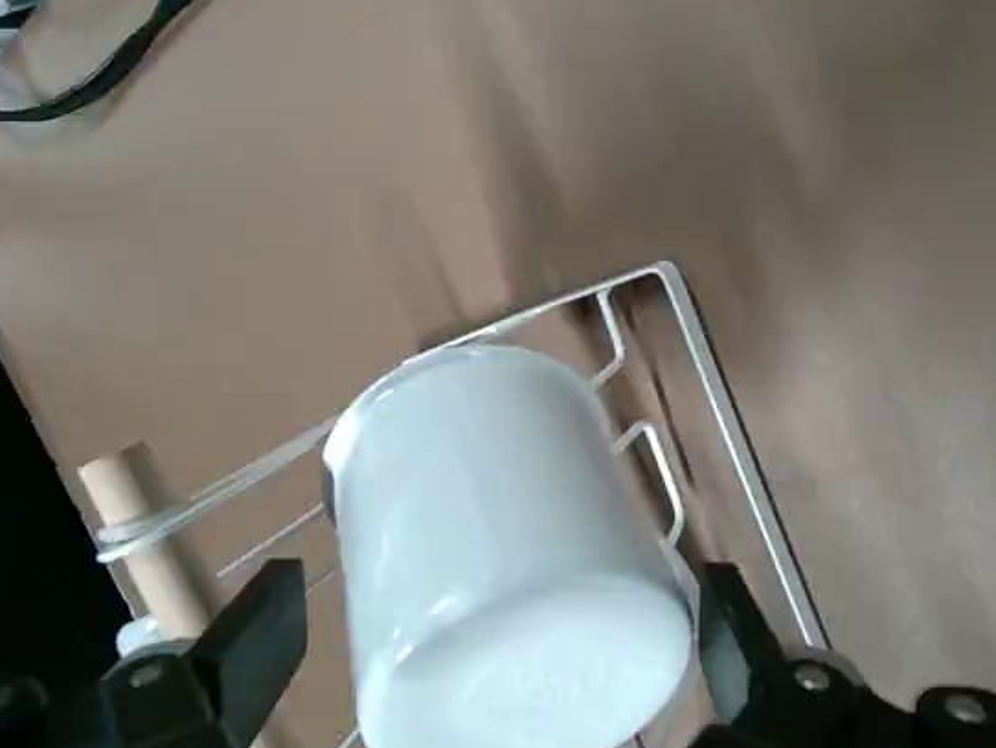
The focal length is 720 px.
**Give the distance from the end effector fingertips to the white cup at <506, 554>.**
about 1.7 inches

